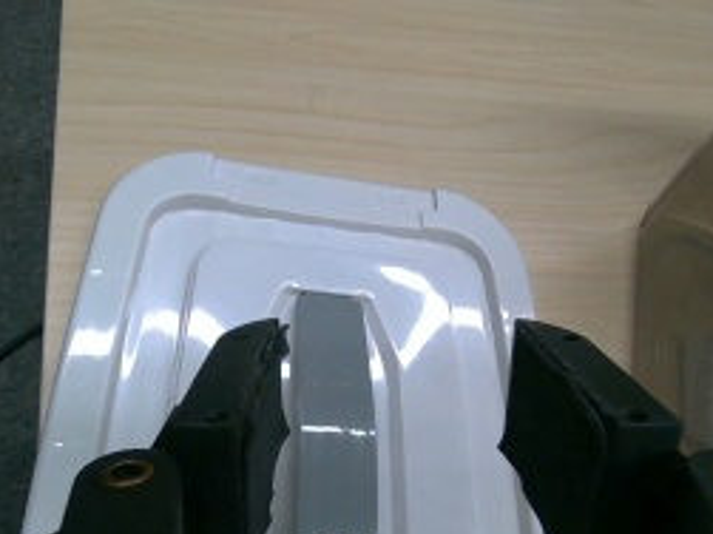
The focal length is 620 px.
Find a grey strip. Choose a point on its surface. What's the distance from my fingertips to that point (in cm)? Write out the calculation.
Where the fingertips would meet: at (398, 381), depth ≈ 11.4 cm
Grey strip: at (330, 376), depth ≈ 20.4 cm
Ahead = object depth − fingertip depth = 20.4 − 11.4 = 9.0 cm
Right of the fingertips ≈ -1.5 cm
Down from the fingertips ≈ 0.4 cm
Distance = √(ahead² + right² + down²) = √(9.0² + (-1.5)² + 0.4²) = 9.1 cm
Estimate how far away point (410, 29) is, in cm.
32.5
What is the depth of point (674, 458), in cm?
7.3
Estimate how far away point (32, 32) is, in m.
1.030
